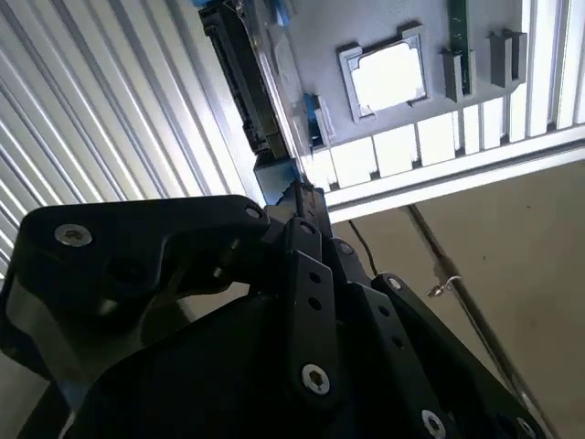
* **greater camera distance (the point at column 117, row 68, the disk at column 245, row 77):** point at column 117, row 68
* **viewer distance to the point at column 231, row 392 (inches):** 2.5
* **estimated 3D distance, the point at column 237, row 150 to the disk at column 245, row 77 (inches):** 7.2
